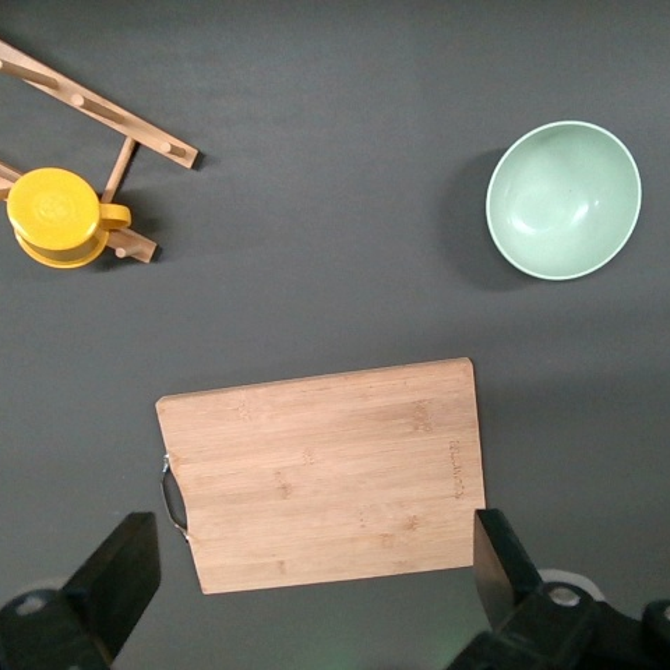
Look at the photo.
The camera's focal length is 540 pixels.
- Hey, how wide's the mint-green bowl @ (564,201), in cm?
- Something like 13.4 centimeters.
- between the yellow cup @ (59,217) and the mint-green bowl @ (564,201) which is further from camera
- I'd go with the mint-green bowl.
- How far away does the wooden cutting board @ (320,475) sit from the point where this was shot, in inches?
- Roughly 22.9 inches.
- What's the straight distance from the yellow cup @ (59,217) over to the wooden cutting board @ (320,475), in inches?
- Roughly 13.8 inches.
